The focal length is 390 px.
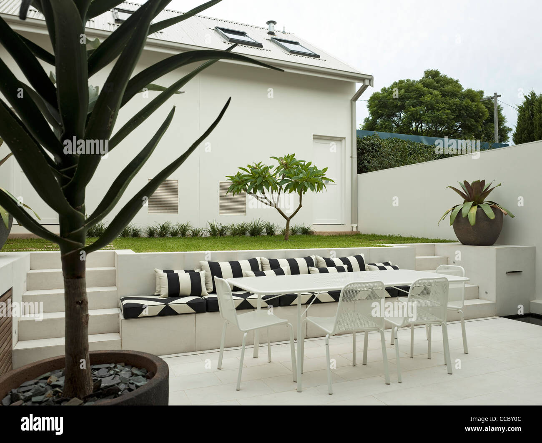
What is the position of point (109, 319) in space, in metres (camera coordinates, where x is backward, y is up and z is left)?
(-3.99, -1.01, 1.66)

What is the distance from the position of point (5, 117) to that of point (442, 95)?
2591 centimetres

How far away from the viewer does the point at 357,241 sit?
7191 mm

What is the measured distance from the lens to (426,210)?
7672mm

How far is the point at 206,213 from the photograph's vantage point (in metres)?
8.29

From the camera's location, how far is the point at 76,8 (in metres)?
0.82

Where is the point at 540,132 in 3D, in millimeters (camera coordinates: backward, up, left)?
(-12391, 2843, -8603)

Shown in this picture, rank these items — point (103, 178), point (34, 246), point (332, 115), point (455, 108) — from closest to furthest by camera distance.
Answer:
point (34, 246) < point (103, 178) < point (332, 115) < point (455, 108)

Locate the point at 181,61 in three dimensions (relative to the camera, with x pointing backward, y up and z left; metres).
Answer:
(-1.08, 0.45, 0.25)

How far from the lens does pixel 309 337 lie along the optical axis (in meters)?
4.60

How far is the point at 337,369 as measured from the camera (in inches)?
141

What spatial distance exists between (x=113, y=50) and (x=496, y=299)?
598cm

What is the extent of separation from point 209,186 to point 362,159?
4621 millimetres

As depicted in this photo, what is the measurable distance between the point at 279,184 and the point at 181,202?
3046 millimetres

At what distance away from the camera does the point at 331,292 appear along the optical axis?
4.73 meters

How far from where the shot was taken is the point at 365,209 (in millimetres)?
9445

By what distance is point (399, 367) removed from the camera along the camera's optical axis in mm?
3205

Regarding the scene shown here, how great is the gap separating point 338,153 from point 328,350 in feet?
23.8

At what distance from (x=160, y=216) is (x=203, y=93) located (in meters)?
2.78

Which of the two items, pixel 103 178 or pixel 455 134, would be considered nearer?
pixel 103 178

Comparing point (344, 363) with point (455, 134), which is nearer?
point (344, 363)
